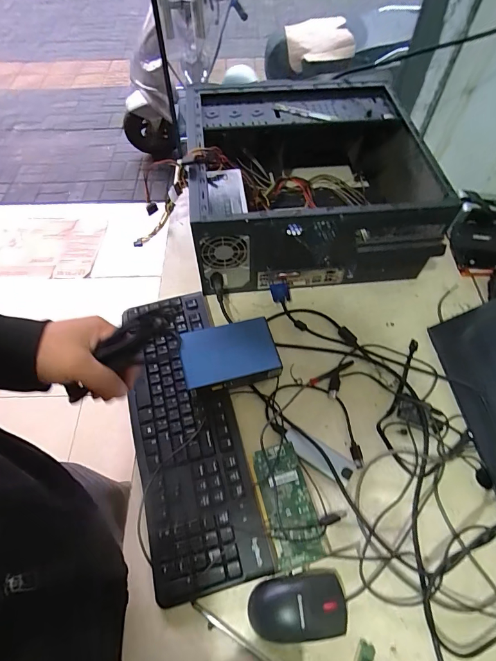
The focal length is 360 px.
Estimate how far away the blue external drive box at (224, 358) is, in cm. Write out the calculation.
Edge pixels: (182, 367), (276, 348)
Actual size ≈ 15.0 cm
Size in the image = √((276 − 182)² + (367 − 348)²) = 96 px
Distance from the camera = focal length × actual size / size in the image = 360 × 15.0 / 96 = 56.2 cm
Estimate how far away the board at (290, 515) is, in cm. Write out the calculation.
Edge pixels: (275, 445), (305, 566)
Actual size ≈ 16.7 cm
Size in the image = √((305 − 275)² + (566 − 445)²) = 125 px
Distance from the camera = focal length × actual size / size in the image = 360 × 16.7 / 125 = 48.1 cm
